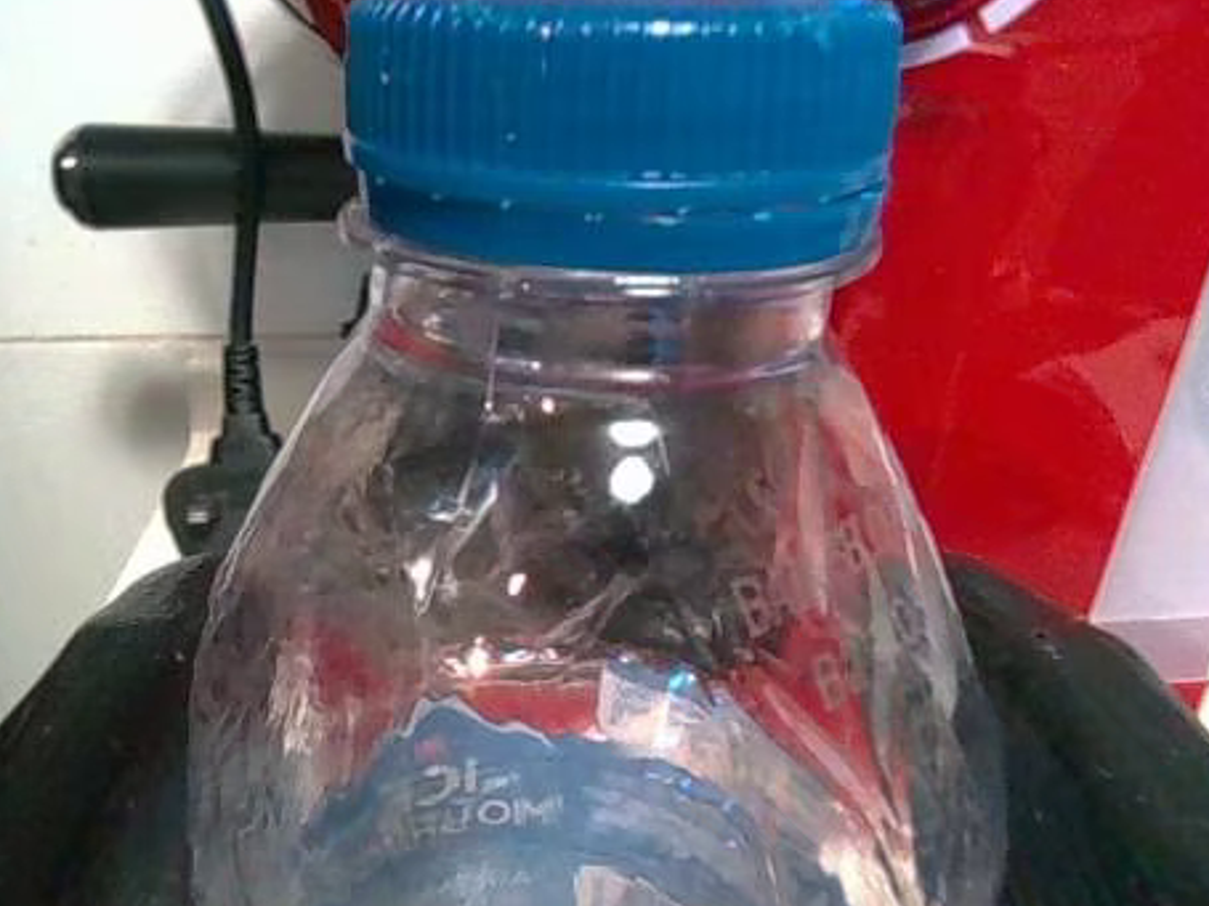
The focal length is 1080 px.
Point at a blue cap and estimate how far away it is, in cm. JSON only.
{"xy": [617, 89], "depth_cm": 5.7}
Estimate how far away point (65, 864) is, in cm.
6.1
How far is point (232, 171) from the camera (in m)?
0.292
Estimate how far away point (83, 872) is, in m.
0.061
